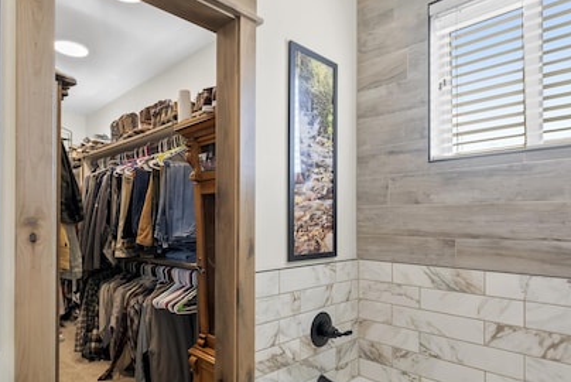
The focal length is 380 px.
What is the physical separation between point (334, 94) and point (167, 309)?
1.66 m

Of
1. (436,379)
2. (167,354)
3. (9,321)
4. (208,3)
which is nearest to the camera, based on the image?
(9,321)

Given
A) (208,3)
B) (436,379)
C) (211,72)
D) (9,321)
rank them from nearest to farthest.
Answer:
(9,321) < (208,3) < (436,379) < (211,72)

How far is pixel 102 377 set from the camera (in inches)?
105

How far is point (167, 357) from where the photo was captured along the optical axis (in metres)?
2.42

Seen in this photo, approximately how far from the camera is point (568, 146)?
1438 millimetres

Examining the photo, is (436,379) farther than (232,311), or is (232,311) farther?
(436,379)

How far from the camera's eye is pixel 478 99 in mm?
1694

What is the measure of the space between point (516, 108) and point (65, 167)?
2164mm

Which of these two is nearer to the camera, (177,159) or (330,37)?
(330,37)

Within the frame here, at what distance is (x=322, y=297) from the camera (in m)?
1.72

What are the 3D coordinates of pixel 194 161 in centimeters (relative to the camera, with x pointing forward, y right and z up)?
(222, -55, 17)

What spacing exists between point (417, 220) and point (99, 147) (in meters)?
3.13

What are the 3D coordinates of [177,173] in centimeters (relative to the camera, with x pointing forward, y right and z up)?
(251, -74, 11)

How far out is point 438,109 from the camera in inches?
69.6

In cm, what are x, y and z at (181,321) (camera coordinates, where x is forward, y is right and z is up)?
(250, -73, -91)

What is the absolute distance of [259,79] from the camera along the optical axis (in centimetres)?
152

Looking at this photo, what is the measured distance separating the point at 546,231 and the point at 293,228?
3.06 ft

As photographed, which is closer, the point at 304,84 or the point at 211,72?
the point at 304,84

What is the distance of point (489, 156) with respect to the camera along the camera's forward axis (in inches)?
63.0

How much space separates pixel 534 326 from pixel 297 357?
909mm

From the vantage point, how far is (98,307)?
316 cm

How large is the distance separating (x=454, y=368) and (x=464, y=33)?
1438 mm
